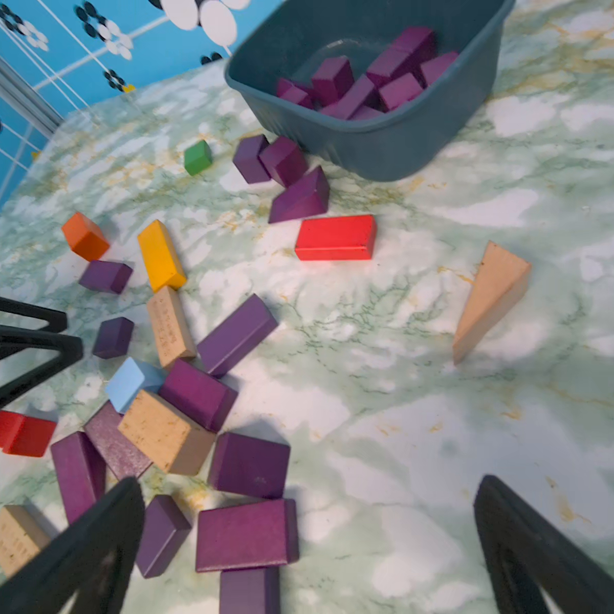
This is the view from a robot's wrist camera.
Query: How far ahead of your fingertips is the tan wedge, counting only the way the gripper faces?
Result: 10.2cm from the fingertips.
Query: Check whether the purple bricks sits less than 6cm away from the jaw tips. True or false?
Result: False
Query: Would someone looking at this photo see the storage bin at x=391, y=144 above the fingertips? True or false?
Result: True.
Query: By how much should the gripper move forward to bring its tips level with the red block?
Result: Looks like 18.8cm.
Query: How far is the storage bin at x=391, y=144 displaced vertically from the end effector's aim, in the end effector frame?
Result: 7.2cm up relative to the gripper axis.
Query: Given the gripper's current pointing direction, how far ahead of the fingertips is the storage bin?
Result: About 19.9cm.
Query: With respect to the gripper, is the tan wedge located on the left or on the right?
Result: right
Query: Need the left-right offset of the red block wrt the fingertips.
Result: About 2.5cm to the right, I think.
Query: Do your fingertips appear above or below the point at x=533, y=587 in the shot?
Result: In the shot, the fingertips are above the point at x=533, y=587.
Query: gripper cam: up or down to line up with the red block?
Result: Needs to go up.
